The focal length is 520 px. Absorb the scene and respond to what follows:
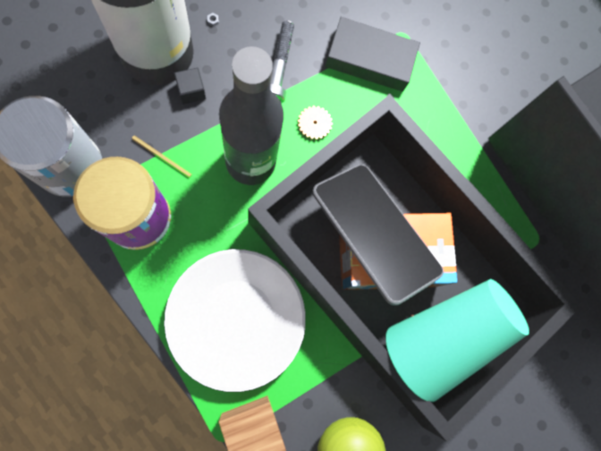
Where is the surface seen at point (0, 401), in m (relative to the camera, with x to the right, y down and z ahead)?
(-0.639, 0.374, 1.105)

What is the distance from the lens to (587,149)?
1.547ft

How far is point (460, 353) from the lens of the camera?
1.566 feet

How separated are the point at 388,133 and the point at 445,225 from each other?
12.7cm

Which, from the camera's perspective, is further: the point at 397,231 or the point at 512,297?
the point at 512,297

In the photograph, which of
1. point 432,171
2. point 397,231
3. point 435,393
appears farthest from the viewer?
point 432,171

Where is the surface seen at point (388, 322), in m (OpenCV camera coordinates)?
(0.100, 0.110, 0.591)

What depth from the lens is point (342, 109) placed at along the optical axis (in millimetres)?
637

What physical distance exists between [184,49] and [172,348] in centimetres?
33.0

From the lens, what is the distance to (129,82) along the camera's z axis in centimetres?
61.8

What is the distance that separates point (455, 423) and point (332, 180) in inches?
10.70

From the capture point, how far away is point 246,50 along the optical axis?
1.279ft

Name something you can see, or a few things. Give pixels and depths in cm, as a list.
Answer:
- box [373, 55]: 62.6 cm
- phone [378, 234]: 53.3 cm
- can [122, 202]: 48.0 cm

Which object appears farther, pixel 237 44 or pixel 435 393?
pixel 237 44

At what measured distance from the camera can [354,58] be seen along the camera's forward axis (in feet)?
2.04

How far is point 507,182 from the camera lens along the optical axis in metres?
0.64

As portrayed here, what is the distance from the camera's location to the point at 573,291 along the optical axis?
0.62m

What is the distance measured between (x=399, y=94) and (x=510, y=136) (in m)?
0.14
